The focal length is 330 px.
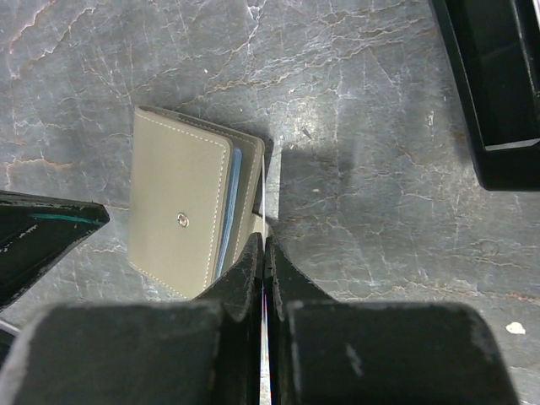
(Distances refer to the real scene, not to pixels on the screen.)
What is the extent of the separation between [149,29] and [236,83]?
0.06 m

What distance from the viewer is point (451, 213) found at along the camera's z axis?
150mm

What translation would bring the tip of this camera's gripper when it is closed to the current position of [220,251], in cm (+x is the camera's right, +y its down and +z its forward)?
(-2.4, 0.9, 3.2)

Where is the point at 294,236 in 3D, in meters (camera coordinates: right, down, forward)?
(0.015, 0.018, 0.184)

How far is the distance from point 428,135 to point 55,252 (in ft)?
0.68

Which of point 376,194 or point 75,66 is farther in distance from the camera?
point 75,66

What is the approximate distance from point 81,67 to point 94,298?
0.18m

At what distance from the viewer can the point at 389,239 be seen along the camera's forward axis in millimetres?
164

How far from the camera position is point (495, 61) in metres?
0.10

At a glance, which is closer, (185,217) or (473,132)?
(473,132)

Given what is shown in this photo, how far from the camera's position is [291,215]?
0.18 meters

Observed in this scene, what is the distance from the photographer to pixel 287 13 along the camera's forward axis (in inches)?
6.11

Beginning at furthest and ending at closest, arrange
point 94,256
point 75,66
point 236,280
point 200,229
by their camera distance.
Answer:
point 94,256 → point 75,66 → point 200,229 → point 236,280

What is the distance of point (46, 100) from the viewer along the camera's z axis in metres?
0.23

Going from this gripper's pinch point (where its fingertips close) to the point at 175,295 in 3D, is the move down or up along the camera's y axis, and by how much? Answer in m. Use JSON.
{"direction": "down", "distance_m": 0.047}

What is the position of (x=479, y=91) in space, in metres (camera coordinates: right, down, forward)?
(0.069, -0.037, 0.107)

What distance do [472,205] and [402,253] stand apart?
0.04 meters

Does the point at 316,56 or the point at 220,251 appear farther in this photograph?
the point at 220,251

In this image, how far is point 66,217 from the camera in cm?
18.9

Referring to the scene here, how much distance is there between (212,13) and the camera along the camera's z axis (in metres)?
0.17

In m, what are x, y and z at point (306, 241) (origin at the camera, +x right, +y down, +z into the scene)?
(0.021, 0.021, 0.182)

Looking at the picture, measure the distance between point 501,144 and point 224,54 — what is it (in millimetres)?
133

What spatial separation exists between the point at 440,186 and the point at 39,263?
213mm

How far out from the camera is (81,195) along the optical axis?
9.59 inches

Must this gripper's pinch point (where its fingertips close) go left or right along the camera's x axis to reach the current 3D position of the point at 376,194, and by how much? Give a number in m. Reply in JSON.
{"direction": "right", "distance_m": 0.055}

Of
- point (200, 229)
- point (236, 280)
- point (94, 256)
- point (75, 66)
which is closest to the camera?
point (236, 280)

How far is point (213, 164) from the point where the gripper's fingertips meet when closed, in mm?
46
